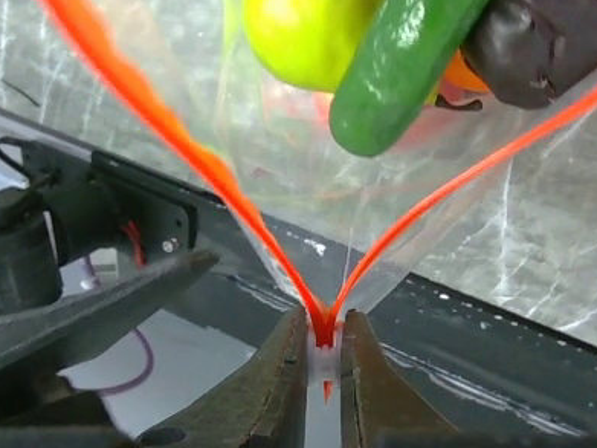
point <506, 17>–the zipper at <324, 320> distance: 119 mm
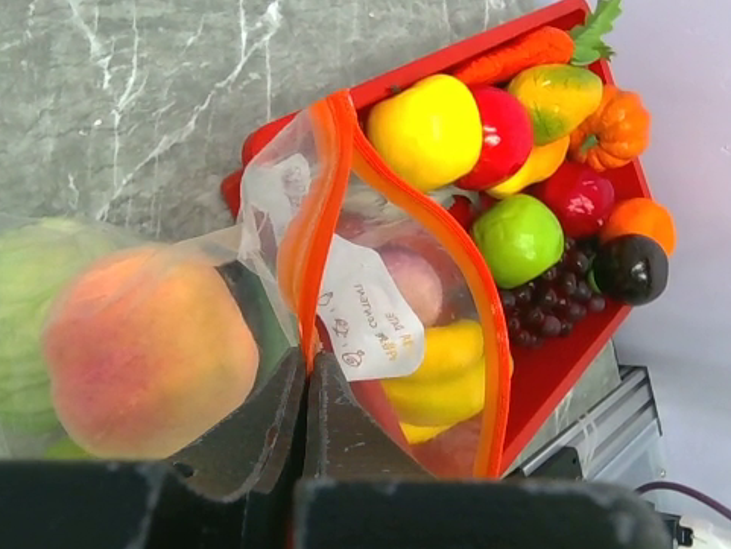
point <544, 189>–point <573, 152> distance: 48 mm
